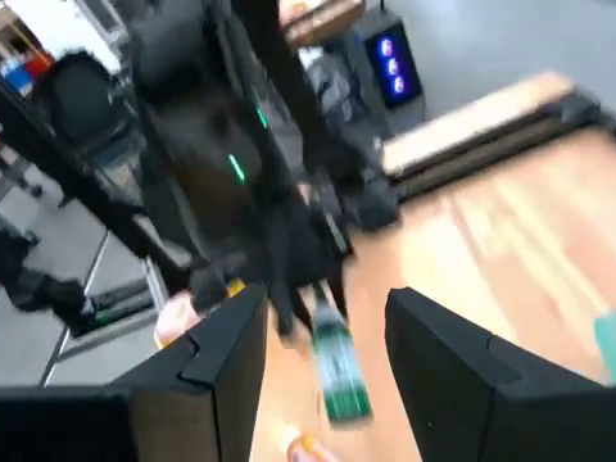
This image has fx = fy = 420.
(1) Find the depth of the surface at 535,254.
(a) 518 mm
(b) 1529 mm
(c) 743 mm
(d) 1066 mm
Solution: a
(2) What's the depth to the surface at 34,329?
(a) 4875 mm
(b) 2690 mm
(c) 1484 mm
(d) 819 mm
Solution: b
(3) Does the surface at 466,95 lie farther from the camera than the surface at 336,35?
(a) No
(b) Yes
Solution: b
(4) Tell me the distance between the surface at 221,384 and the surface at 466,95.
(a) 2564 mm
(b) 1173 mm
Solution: a
